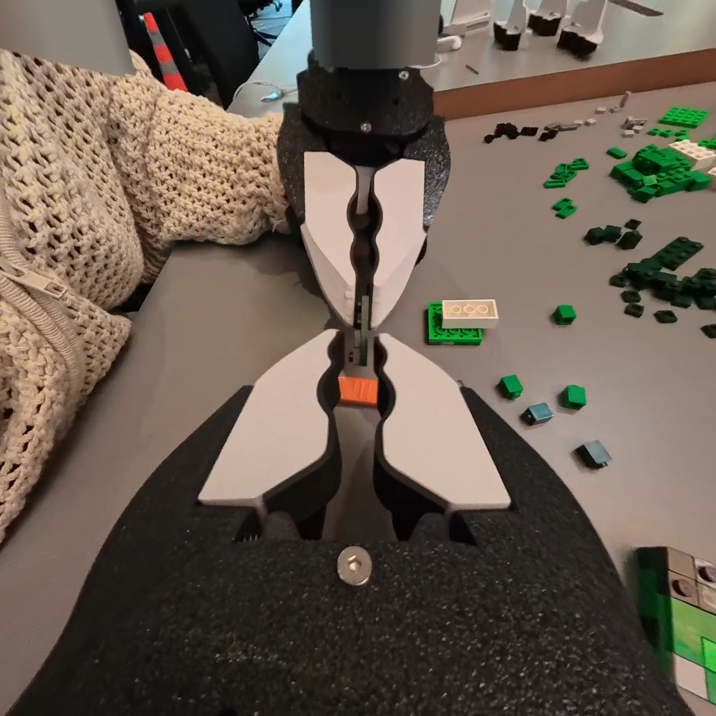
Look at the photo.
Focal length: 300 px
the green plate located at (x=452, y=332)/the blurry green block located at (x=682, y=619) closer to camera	the blurry green block
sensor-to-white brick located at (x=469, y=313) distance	0.186 m
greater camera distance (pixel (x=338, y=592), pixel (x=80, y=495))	pixel (x=80, y=495)
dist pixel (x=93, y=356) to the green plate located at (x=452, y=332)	0.225 m
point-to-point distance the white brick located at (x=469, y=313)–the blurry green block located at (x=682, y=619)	0.150 m
